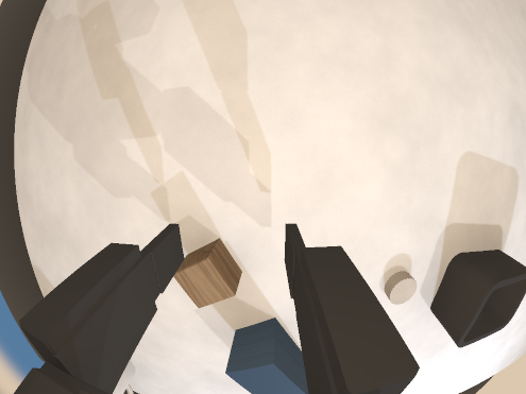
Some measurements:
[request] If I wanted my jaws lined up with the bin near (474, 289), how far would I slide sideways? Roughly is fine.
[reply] Right: 7 inches
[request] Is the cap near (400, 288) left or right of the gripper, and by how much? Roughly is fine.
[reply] Right: 5 inches
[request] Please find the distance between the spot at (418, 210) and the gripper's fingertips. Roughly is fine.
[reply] About 5 inches
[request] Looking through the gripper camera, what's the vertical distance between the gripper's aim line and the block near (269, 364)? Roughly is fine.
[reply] Down: 3 inches
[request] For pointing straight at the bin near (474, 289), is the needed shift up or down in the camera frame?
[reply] Down
